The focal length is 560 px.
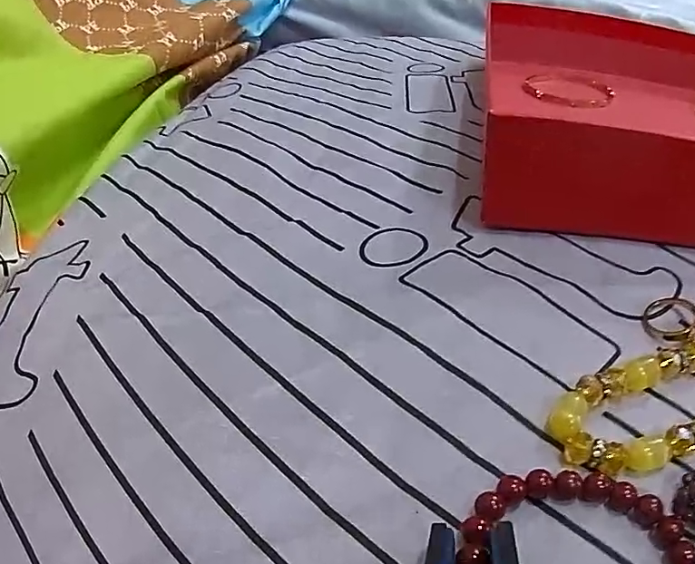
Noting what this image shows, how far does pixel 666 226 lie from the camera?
196mm

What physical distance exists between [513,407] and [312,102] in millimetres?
254

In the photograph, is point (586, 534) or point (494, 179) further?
point (494, 179)

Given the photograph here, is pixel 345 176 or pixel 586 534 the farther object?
pixel 345 176

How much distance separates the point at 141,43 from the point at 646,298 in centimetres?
38.9

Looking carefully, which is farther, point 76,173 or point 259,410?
point 76,173

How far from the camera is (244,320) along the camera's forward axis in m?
0.189

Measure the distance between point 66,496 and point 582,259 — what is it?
0.643 ft

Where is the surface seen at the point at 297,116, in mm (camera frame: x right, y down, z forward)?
(-33, -99, 325)

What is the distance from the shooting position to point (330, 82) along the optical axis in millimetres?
376

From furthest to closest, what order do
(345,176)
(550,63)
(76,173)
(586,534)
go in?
(550,63)
(76,173)
(345,176)
(586,534)

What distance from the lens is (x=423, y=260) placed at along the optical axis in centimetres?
20.6

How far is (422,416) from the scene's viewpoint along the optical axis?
152 mm

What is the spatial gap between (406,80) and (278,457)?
0.970 feet

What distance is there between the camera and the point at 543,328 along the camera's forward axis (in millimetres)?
173

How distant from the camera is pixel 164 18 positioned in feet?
1.422

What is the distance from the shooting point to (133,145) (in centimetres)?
33.2

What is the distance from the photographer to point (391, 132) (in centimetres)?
29.6

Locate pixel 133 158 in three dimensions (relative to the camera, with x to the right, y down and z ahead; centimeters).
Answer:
(-12.8, -7.7, 31.1)

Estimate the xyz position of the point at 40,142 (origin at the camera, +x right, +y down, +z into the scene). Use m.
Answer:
(-0.193, -0.093, 0.303)

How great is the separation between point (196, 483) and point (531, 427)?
0.095 m

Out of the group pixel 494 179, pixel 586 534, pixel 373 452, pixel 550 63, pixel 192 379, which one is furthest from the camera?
pixel 550 63

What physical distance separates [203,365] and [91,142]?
248 mm
